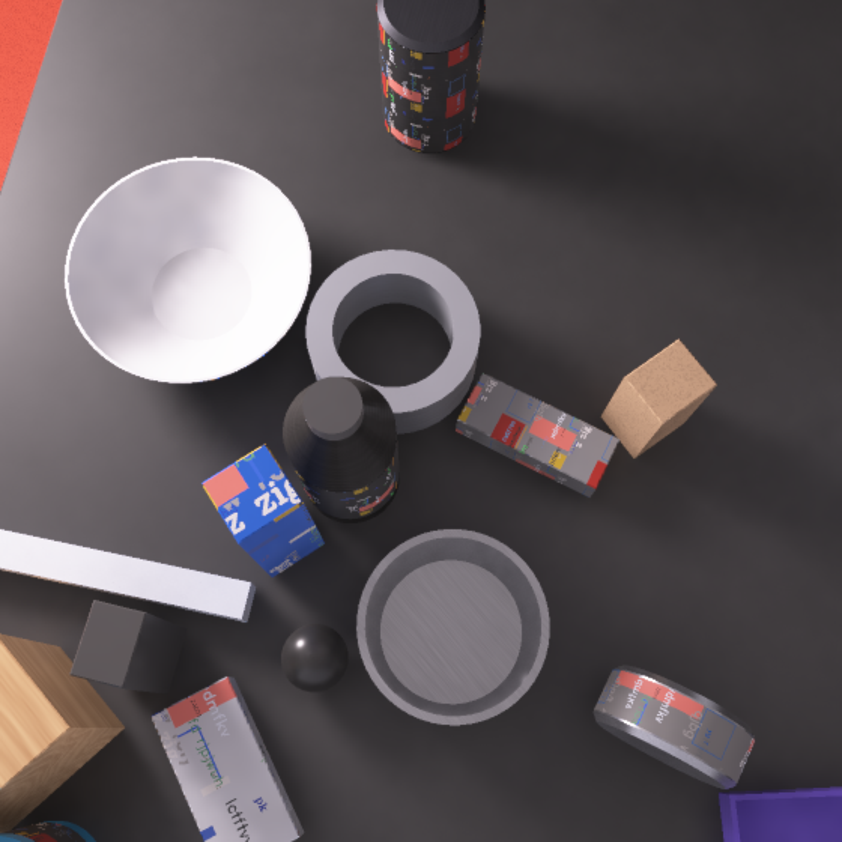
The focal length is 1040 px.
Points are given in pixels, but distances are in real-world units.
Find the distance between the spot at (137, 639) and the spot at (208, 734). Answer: 3.7 inches
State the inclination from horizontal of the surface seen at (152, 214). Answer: 42°
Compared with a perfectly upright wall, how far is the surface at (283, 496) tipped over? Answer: 90°
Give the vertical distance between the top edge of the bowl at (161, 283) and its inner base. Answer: 1.7 inches
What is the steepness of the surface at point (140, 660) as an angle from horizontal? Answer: 90°
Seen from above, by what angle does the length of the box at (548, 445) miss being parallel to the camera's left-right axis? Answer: 27°
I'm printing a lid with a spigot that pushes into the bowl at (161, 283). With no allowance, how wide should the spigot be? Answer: 6.0 inches
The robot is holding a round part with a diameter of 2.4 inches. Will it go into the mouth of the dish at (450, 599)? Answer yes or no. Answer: Yes
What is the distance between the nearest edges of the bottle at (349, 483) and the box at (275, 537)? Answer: 0.3 inches
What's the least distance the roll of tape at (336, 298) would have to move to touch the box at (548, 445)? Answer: 0.2 inches
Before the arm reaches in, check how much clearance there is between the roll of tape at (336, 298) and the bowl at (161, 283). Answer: 0.2 inches
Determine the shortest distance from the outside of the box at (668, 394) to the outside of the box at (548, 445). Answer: 0.3 inches
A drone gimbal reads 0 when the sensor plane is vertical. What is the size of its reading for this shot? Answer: 74°
